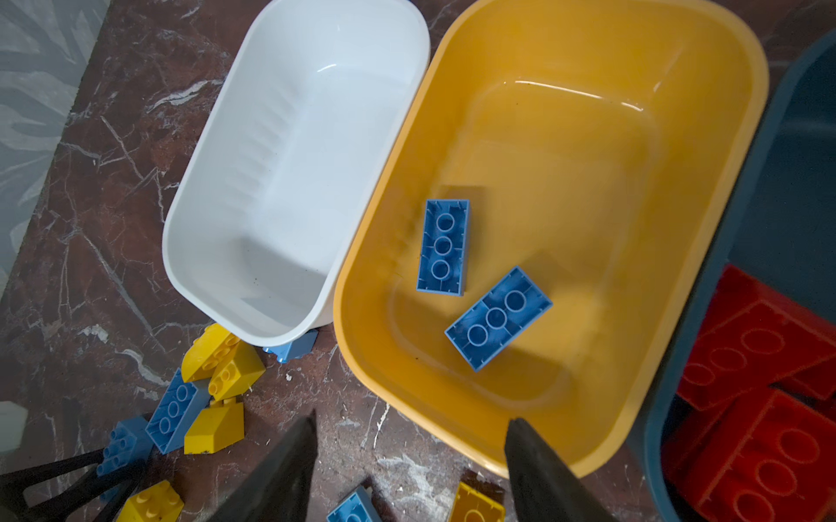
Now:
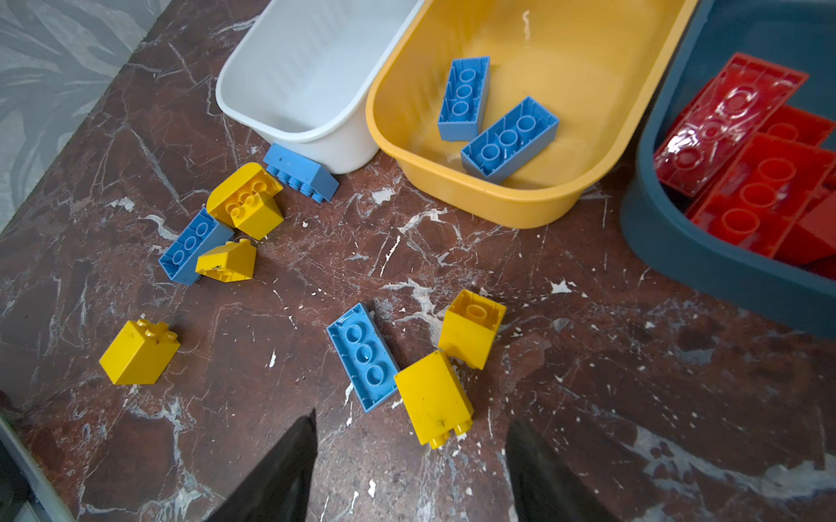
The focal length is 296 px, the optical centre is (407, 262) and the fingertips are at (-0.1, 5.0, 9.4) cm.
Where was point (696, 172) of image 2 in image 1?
[706, 392]
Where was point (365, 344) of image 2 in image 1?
out of view
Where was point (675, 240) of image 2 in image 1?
out of view
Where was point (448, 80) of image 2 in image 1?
[424, 225]
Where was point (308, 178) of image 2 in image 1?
[283, 352]
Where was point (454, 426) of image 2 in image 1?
out of view
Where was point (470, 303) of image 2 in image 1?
[468, 508]
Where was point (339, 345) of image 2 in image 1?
out of view
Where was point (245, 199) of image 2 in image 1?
[222, 365]
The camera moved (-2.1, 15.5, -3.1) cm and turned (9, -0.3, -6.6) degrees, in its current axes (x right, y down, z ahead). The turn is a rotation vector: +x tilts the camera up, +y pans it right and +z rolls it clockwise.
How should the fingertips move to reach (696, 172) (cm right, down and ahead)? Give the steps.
Match in image 1: (706, 392)
Lens distortion: small
Corrected for the turn = (706, 392) rotated by (-9, 0.3, 6.6) degrees = (717, 492)
Disparity in y = 492 - 172 = 320 px
Pixels from centre = 492 - 262 = 230 px
Depth = (focal length * move down - pixels from centre * move ahead) / disparity = (296 * 15.5 - 230 * (-3.1)) / 320 = (4588 - (-713)) / 320 = 5301 / 320 = 16.6 cm
Right of the camera: about 16.3 cm
Down from the camera: about -4.8 cm
Offset = (right, down, depth) - fingertips = (16.3, -4.8, 16.6) - (-0.1, 5.0, 9.4) = (16.4, -9.8, 7.2) cm
Would closing now pinch that exact spot? no
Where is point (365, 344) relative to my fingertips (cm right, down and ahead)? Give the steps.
Match in image 1: out of view, so can't triangulate
Estimated depth: about 21.6 cm
Right of the camera: about -3.1 cm
Down from the camera: about 5.6 cm
Offset = (right, down, depth) - fingertips = (-3.1, 5.6, 21.6) - (-0.1, 5.0, 9.4) = (-3.0, 0.6, 12.2) cm
Would closing now pinch that exact spot? no
